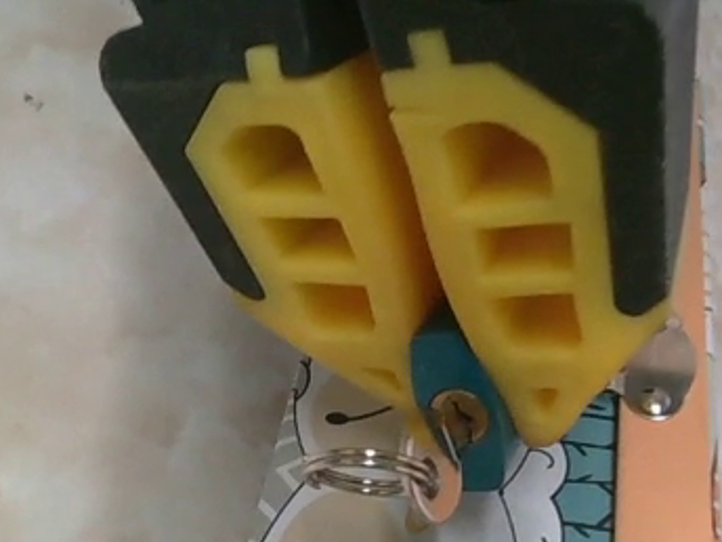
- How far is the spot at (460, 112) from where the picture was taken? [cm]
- 7.7cm.
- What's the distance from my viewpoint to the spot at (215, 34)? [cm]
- 8.2cm.
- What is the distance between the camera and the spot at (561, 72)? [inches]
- 2.8in.
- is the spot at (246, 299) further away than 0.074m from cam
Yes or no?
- Yes.
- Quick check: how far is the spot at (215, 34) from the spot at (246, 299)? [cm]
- 3.9cm.
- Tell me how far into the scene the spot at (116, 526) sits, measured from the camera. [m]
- 0.204m.
